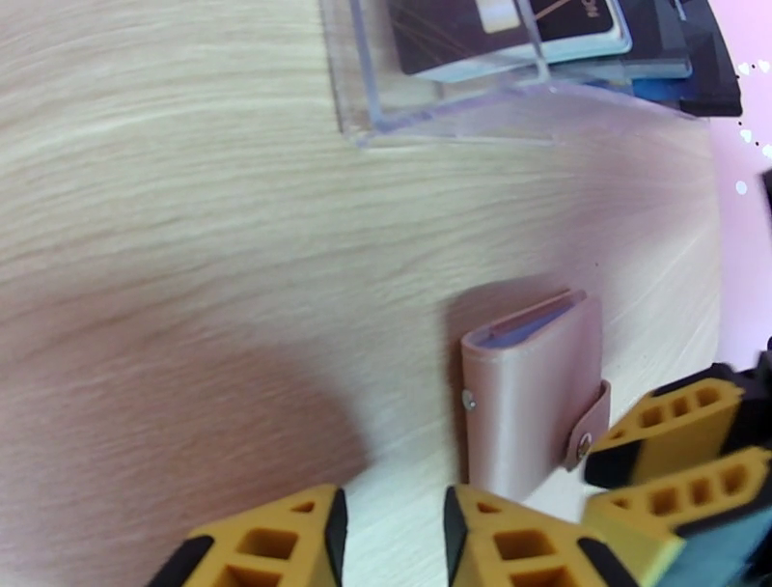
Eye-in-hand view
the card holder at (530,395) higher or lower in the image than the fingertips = higher
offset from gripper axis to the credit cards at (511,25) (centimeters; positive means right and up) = [+2, +11]
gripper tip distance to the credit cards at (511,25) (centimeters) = 11
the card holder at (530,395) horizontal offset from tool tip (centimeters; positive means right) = +4
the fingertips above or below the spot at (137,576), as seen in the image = above
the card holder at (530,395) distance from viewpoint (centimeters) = 11
